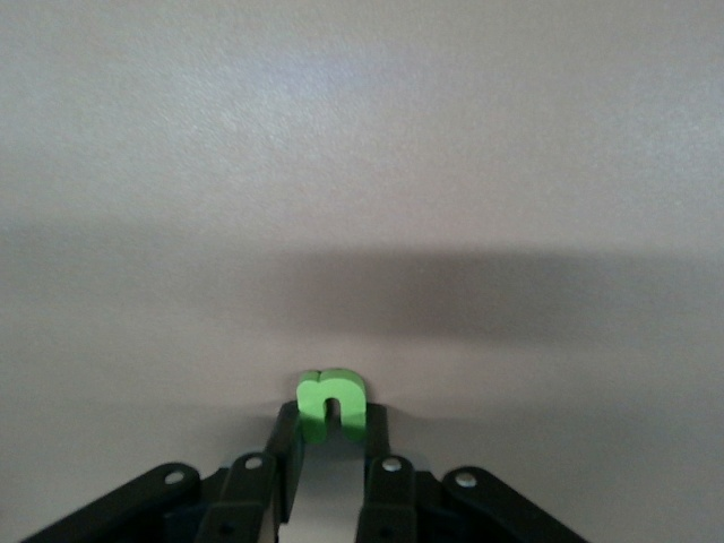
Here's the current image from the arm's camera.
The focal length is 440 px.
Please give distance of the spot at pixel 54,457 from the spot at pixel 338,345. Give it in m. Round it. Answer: They're about 0.12 meters apart.
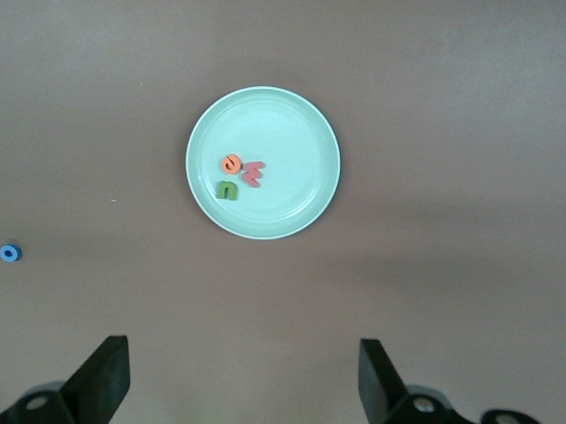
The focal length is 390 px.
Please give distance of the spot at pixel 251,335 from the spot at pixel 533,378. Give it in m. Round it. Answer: They're about 0.44 meters apart.
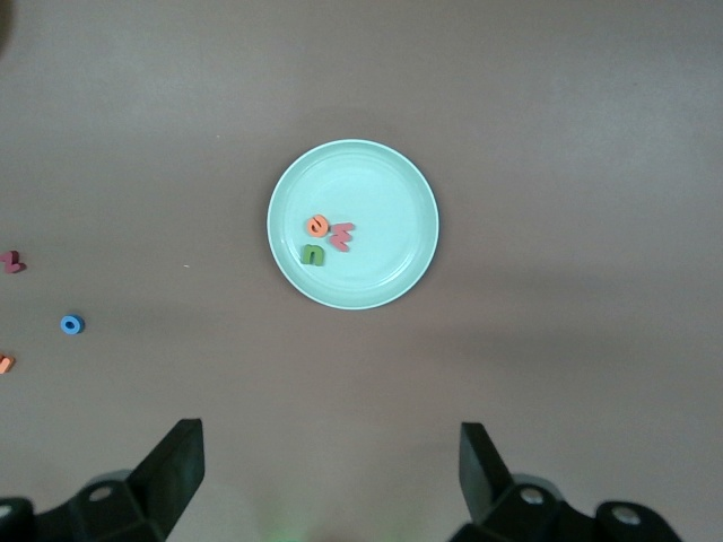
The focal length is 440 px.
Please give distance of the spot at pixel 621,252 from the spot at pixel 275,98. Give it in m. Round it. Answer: They're about 0.46 meters apart.
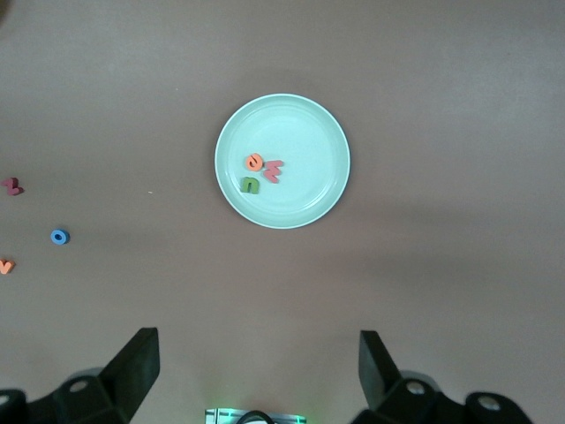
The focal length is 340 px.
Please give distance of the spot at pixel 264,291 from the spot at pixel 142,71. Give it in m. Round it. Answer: They're about 0.39 meters apart.
